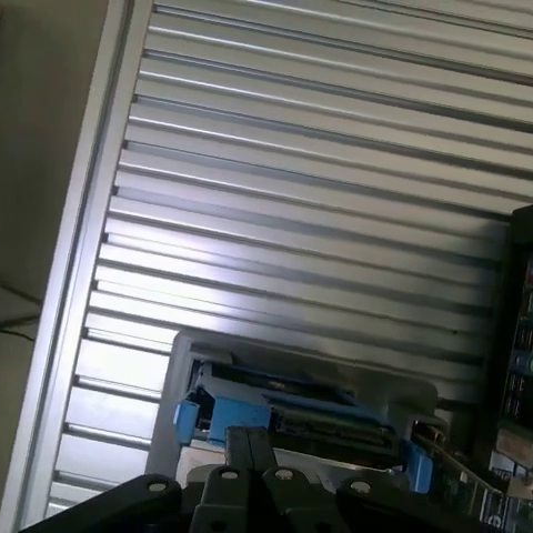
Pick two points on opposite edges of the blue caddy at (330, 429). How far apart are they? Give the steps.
Real span ~ 11.2 cm
Endpoints: (181, 400), (420, 447)
Apparent span = sqrt((420 - 181)**2 + (447 - 400)**2) = 244 px
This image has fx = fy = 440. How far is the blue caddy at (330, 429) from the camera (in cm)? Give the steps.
Distance = focal length * real span / apparent span = 440 * 11.2 / 244 = 20.2 cm
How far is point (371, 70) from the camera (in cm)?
36.5
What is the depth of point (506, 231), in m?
0.356
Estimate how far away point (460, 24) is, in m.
0.365
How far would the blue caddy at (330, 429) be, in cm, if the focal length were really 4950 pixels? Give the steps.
Distance = focal length * real span / apparent span = 4950 * 11.2 / 244 = 227.2 cm
